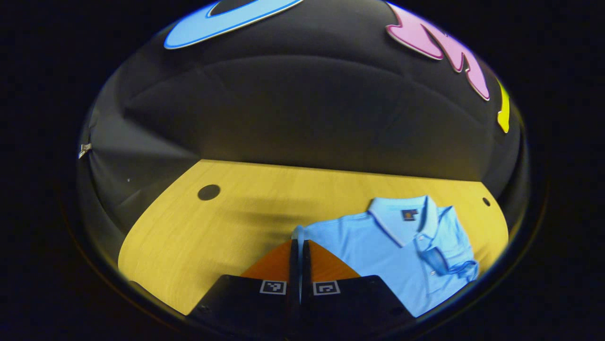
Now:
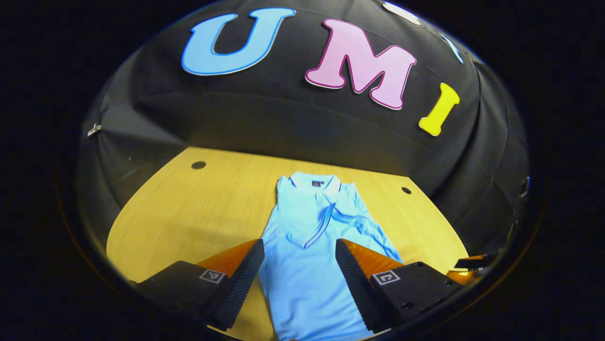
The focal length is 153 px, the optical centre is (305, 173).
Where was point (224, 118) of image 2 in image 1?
[235, 104]
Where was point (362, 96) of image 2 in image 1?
[461, 78]
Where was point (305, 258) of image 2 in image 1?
out of view
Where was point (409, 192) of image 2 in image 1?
[488, 204]
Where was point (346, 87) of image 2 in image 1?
[444, 60]
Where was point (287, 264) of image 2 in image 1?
out of view
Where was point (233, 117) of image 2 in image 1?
[251, 100]
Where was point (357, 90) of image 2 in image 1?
[456, 67]
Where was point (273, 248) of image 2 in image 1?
out of view
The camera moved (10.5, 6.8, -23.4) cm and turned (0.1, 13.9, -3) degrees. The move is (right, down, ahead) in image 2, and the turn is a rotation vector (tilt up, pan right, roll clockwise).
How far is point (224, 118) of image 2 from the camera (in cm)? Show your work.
Same point in image 1: (235, 104)
Lens distortion: too large to triangulate
Depth by eye: about 40.4 cm
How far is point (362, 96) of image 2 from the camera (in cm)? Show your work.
Same point in image 1: (461, 78)
Lens distortion: too large to triangulate
Depth by eye: about 38.2 cm
